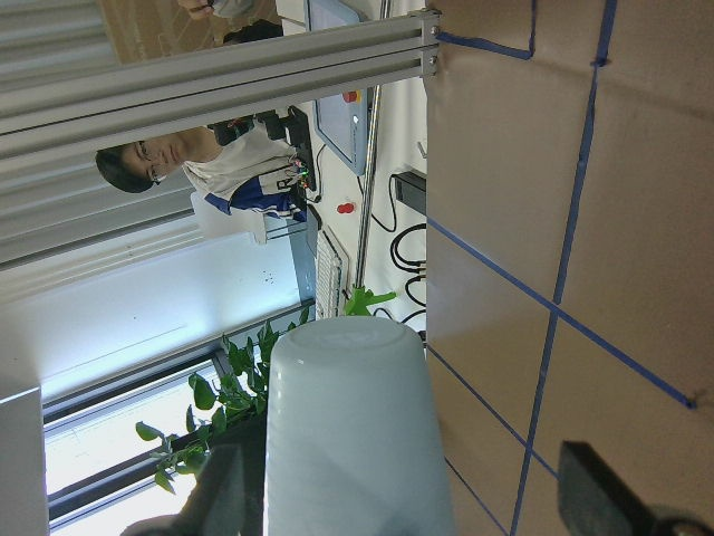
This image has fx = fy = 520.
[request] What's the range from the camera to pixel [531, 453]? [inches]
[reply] Close to 27.4 in.
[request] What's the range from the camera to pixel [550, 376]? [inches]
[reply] Close to 23.8 in.
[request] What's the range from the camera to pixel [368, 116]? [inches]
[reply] Close to 35.2 in.
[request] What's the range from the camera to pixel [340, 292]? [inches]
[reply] Close to 52.8 in.
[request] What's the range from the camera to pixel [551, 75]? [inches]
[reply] Close to 18.1 in.
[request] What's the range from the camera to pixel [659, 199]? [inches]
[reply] Close to 16.0 in.
